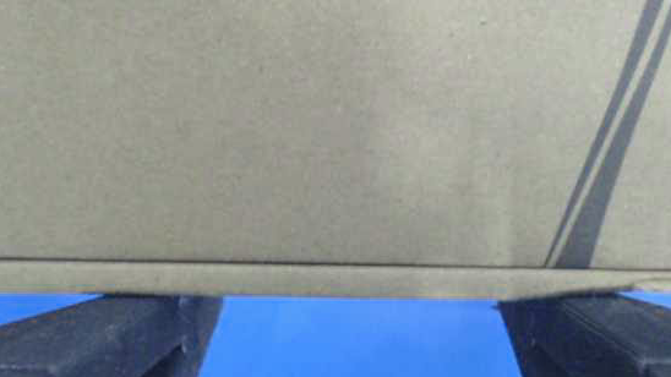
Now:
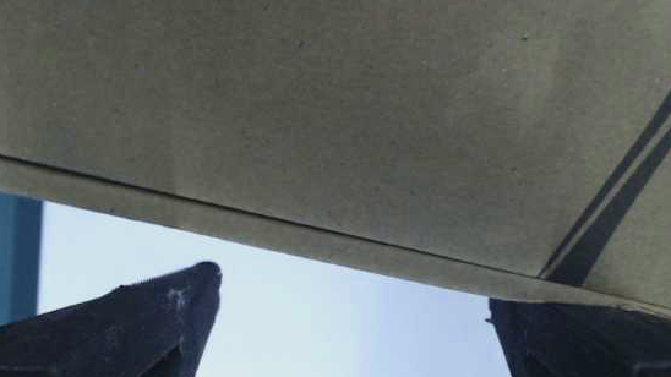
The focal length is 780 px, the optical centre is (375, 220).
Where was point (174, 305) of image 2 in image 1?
on the gripper
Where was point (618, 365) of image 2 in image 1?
on the gripper
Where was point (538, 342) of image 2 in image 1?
on the gripper
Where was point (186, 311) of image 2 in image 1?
on the gripper
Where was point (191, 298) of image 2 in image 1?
on the gripper
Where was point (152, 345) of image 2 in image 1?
on the gripper
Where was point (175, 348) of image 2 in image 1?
on the gripper
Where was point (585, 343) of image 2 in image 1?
on the gripper
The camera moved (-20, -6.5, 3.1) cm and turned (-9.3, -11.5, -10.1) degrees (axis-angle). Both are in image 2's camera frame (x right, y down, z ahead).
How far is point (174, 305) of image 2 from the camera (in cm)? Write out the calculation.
In image 1: it moves with the camera, so can't triangulate
Estimated depth ≈ 13.5 cm
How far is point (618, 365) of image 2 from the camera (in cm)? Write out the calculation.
In image 1: it moves with the camera, so can't triangulate
Estimated depth ≈ 9.8 cm
